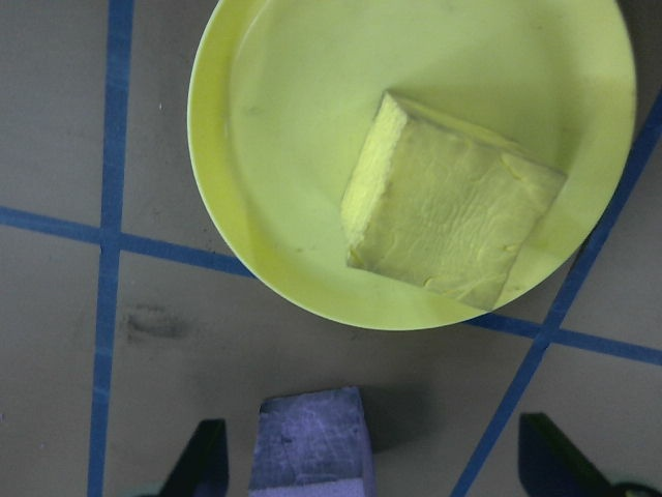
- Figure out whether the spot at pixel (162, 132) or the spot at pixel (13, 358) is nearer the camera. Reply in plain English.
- The spot at pixel (162, 132) is closest.
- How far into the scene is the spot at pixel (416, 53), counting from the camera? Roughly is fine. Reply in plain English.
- I'd estimate 20 cm.
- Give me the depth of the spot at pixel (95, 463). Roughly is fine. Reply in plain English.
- Looks like 31 cm.
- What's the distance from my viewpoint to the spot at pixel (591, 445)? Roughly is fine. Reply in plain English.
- Looks like 30 cm.
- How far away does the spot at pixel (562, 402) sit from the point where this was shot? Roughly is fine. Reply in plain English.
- The depth is 29 cm.
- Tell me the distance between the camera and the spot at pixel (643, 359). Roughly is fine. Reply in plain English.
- The camera is 27 cm from the spot at pixel (643, 359).
